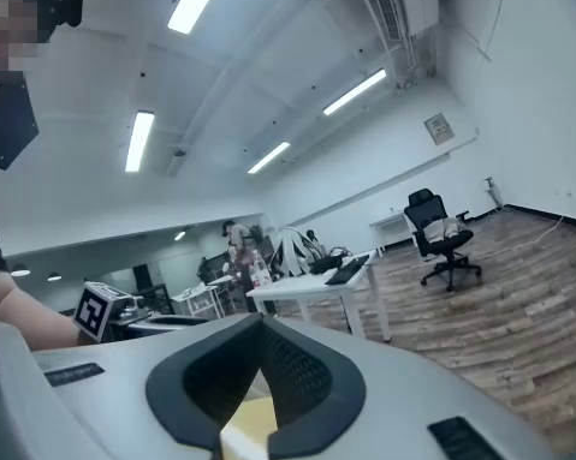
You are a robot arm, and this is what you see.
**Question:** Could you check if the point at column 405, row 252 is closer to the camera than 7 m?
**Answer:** Yep

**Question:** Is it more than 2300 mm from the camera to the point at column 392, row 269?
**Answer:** Yep

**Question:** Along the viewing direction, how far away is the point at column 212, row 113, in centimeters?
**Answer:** Approx. 254.0 cm

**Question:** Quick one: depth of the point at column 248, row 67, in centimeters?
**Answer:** Approx. 194.6 cm

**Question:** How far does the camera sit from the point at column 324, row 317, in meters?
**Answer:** Approx. 2.291 m

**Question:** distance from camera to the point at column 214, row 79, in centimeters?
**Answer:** Approx. 217.8 cm

